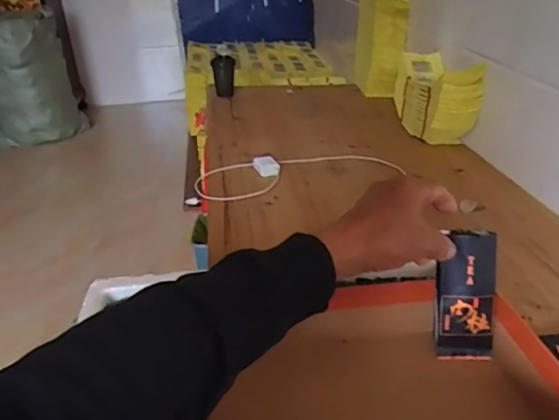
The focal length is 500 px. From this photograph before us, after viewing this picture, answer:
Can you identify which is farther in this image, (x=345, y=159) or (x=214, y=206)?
(x=345, y=159)

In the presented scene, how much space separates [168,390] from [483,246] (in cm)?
31.7

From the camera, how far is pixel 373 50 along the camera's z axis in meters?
1.82

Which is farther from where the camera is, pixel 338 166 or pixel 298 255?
pixel 338 166

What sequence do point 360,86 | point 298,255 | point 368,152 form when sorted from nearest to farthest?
1. point 298,255
2. point 368,152
3. point 360,86

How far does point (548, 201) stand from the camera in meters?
1.09

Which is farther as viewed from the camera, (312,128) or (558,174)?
(312,128)

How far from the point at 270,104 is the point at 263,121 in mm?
174

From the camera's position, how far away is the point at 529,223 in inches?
41.11

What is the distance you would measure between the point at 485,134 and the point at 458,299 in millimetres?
969

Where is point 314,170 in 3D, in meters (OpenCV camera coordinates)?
(0.087, -0.098, 1.233)

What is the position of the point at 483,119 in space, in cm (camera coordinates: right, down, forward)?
(54.3, -24.2, 133.2)

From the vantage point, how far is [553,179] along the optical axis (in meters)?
1.08

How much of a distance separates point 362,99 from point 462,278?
1.43 m

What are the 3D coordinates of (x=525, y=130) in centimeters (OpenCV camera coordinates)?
(57.0, -18.4, 115.7)

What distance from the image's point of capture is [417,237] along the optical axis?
0.41 metres

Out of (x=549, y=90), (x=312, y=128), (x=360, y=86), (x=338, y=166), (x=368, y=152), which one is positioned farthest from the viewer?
(x=360, y=86)

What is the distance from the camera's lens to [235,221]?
107.4cm

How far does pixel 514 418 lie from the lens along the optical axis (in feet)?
1.50

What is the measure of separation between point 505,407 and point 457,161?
3.227ft

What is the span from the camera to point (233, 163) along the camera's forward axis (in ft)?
4.37

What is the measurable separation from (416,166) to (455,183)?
0.14 m

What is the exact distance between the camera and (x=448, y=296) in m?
0.49
